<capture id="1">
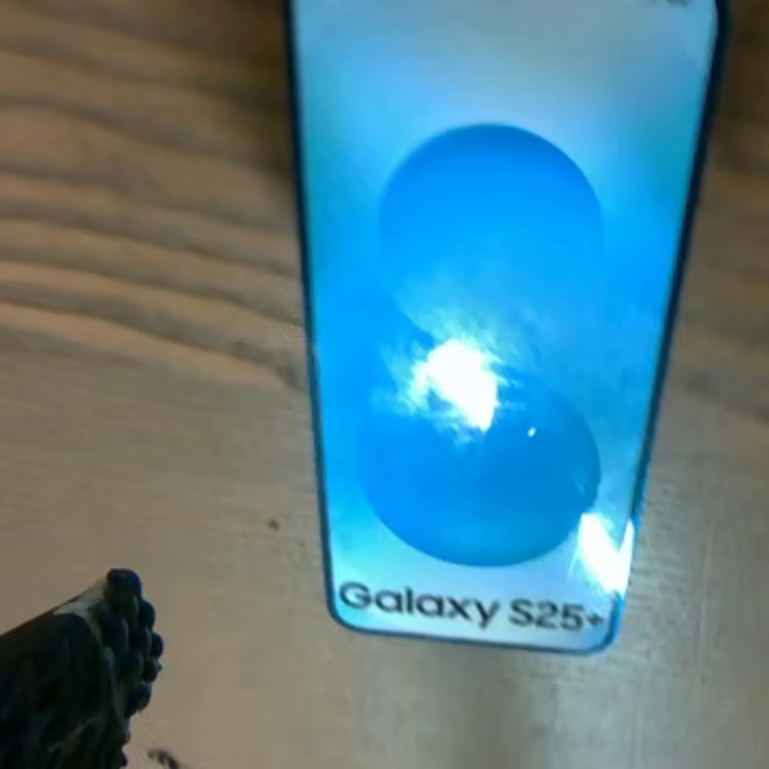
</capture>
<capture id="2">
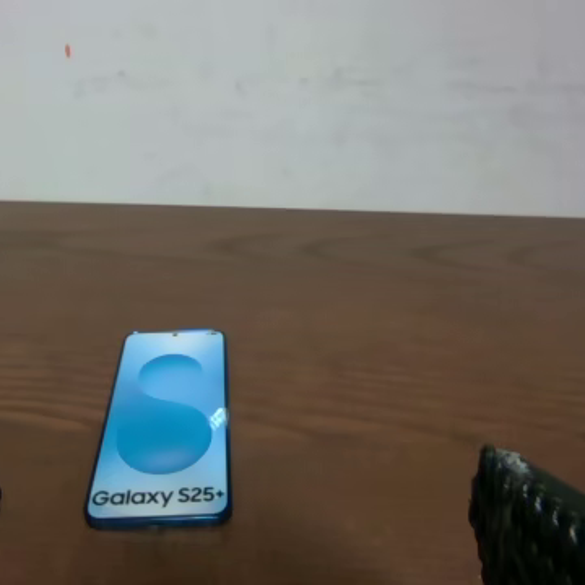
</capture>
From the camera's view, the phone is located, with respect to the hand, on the left.
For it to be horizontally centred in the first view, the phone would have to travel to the left.
